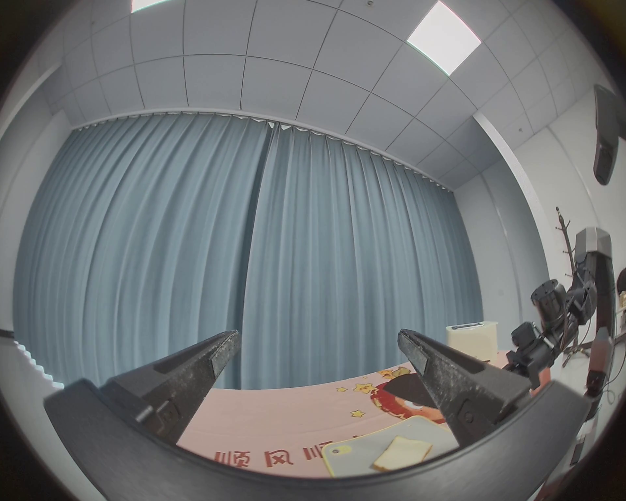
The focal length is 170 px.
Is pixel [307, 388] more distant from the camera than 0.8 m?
No
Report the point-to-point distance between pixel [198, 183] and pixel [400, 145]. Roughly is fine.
Around 2.3 m, point to point.
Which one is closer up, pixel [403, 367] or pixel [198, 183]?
Pixel [403, 367] is nearer.
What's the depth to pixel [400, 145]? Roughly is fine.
I'd estimate 1.8 m.
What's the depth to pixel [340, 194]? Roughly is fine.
About 1.5 m from the camera.
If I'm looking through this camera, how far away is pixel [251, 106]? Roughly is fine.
Estimated at 1.4 m.
